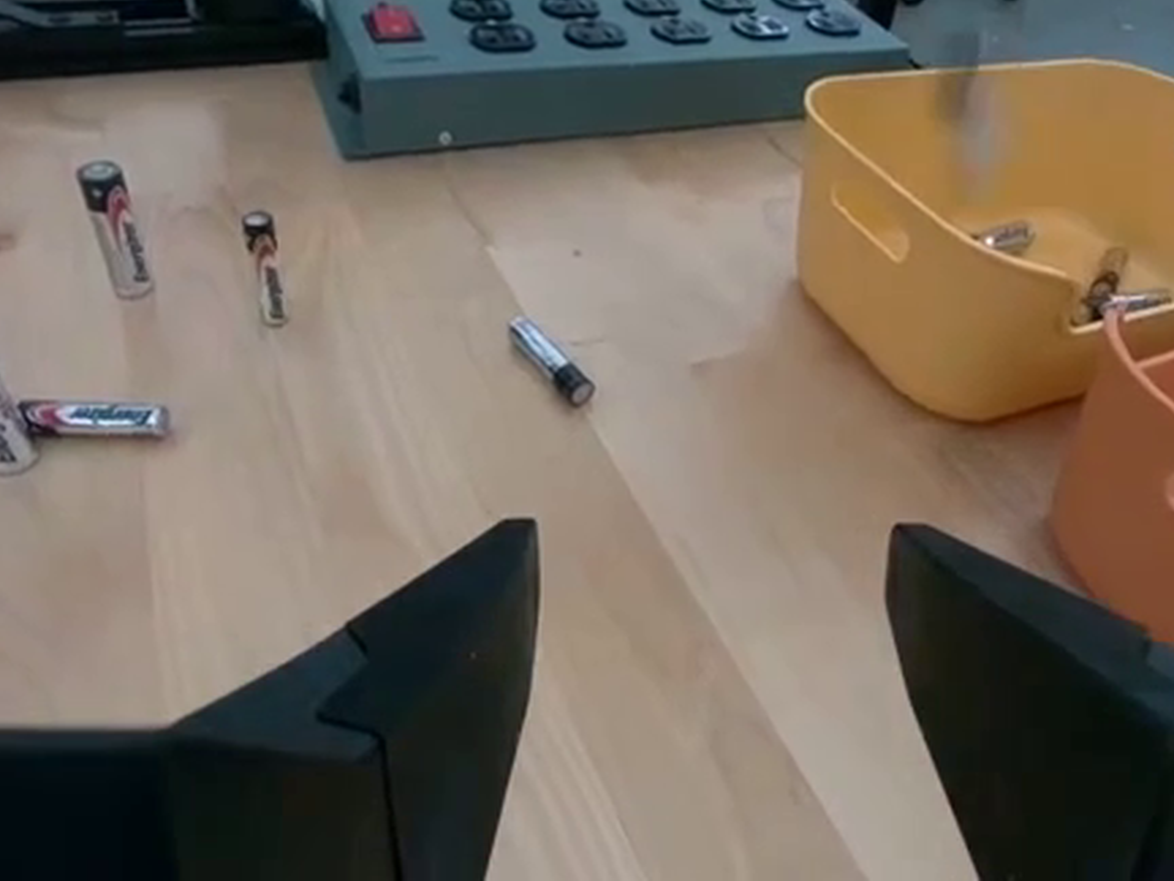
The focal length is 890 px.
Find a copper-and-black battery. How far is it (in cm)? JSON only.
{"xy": [101, 175], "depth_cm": 29.4}
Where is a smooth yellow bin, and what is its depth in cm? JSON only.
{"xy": [952, 311], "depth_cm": 28.7}
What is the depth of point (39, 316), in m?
0.31
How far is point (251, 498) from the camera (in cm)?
26.2
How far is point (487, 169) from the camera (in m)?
0.42
